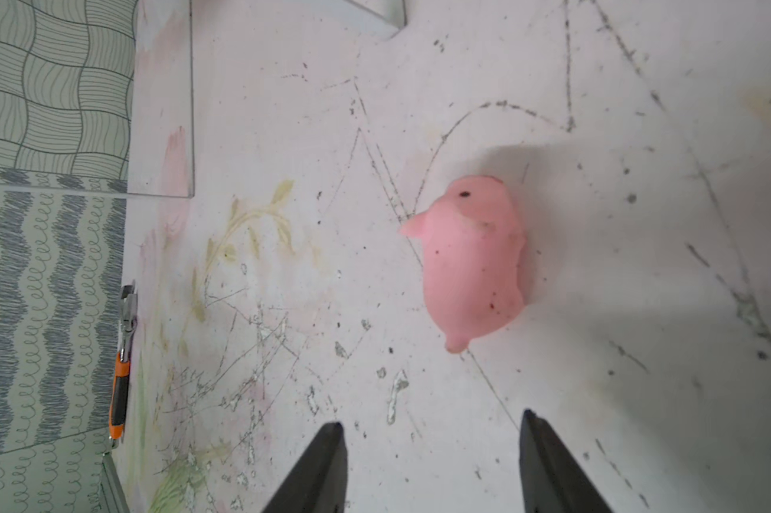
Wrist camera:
**Question:** how much to move the arm left or right and up or down so it lines up with the loose pig
**Answer:** right: 0.4 in, up: 1.1 in

**Question:** From the fingertips, how far forward (along the gripper axis) is the loose pig?
**Answer:** 1.2 in

